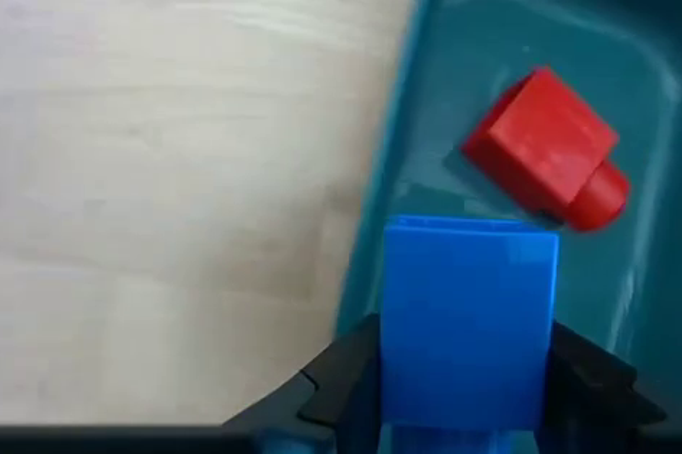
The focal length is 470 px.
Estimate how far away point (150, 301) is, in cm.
16.0
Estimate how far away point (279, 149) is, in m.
0.167
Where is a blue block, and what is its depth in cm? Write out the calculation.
Position in the image: (469, 267)
Endpoints: (381, 319), (550, 328)
Apparent span = √((550 − 381)² + (328 − 319)²) = 169 px
Physical span ≈ 3.0 cm
Distance = focal length × physical span / apparent span = 470 × 3.0 / 169 = 8.3 cm
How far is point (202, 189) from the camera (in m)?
0.163
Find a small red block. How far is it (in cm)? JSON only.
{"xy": [539, 146], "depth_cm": 15.3}
